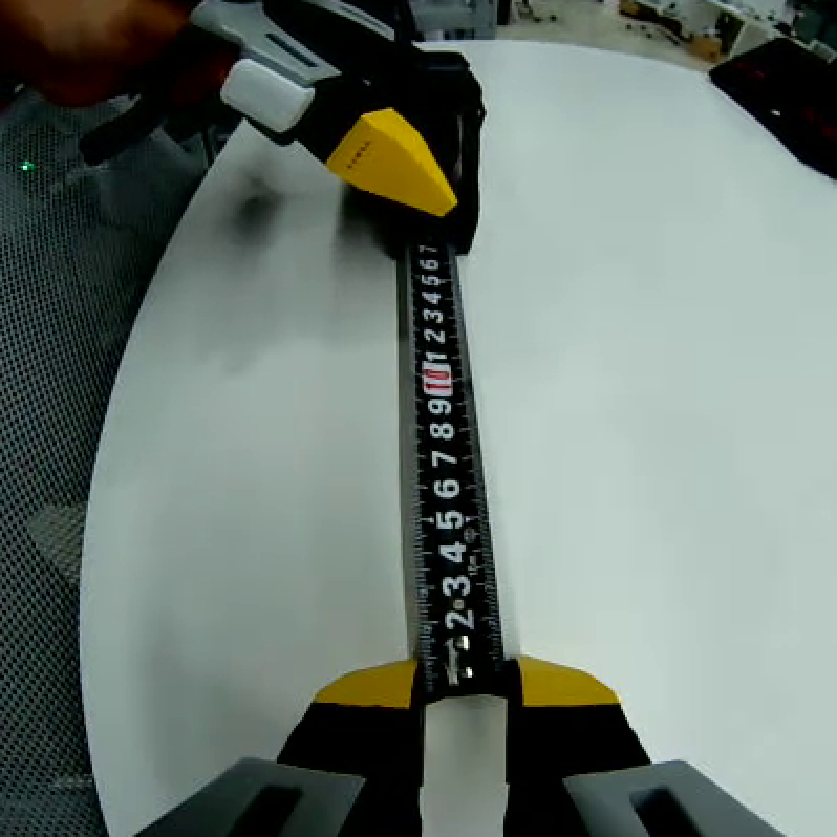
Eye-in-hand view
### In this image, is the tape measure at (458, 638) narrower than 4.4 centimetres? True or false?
true

